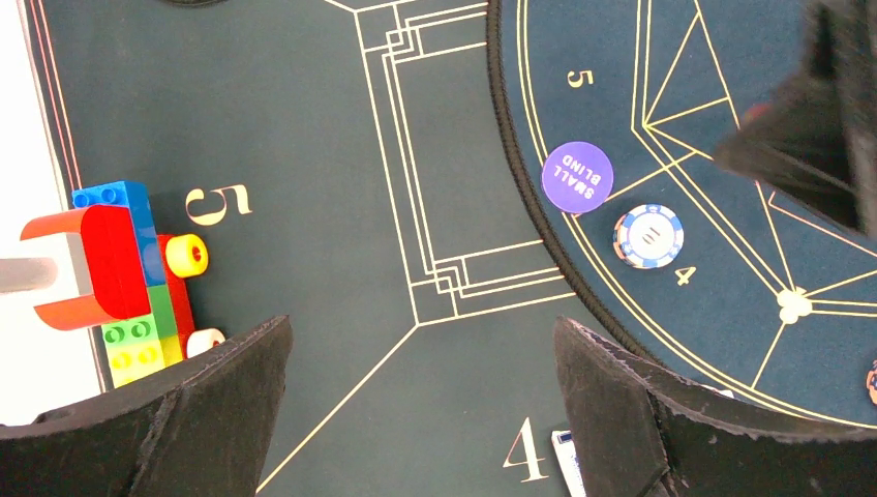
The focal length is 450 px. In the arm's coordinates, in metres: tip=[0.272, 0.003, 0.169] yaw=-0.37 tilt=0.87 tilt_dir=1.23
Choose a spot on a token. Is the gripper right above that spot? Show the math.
Token: pixel (649, 235)
Where the gripper would land: (439, 293)
Offset right in the picture ≈ 0.133 m
Offset up in the picture ≈ 0.039 m
Picture right, in the arm's axes = (cos(yaw), sin(yaw)) = (cos(-0.37), sin(-0.37)) = (0.932, -0.362)
Picture up, in the arm's axes = (-sin(yaw), cos(yaw)) = (0.362, 0.932)
Move = offset right · picture right + offset up · picture up = 0.133 · (0.932, -0.362) + 0.039 · (0.362, 0.932) = (0.138, -0.012) m
New position = tip + move = (0.272, 0.003) + (0.138, -0.012) = (0.410, -0.009) m
Length of the move = √(0.138² + (-0.012)²) = 0.139 m
Lined up (within 0.02 m)? 0.139 ≥ 0.02, so no
